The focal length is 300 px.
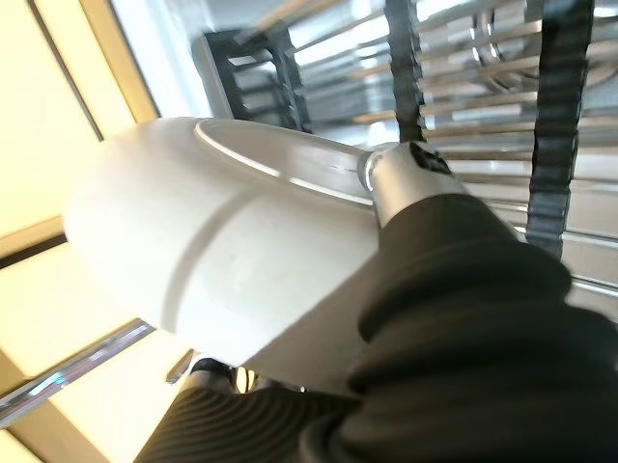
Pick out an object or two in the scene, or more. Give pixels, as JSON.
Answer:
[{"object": "white plate", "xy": [193, 252]}]

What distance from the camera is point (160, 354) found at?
349mm
